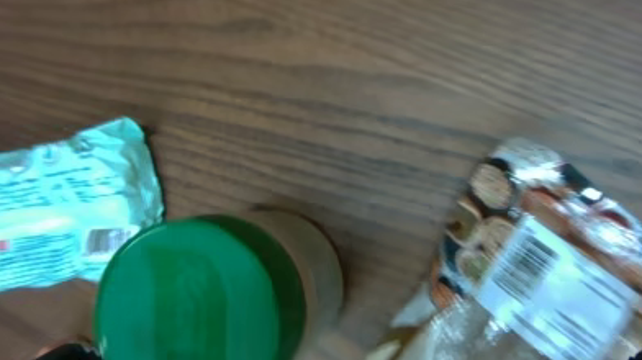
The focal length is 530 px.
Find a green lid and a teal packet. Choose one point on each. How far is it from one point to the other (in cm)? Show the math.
Green lid: at (200, 300), depth ≈ 16.4 cm
Teal packet: at (25, 215), depth ≈ 24.7 cm
Difference across the image ≈ 11.1 cm
Depth difference = 24.7 - 16.4 = 8.3 cm
Straight-line distance = √(difference across the image² + depth difference²) = √(11.1² + 8.3²) = 13.9 cm
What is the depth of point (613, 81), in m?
0.223
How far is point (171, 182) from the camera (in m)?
0.260
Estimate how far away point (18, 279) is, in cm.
24.7
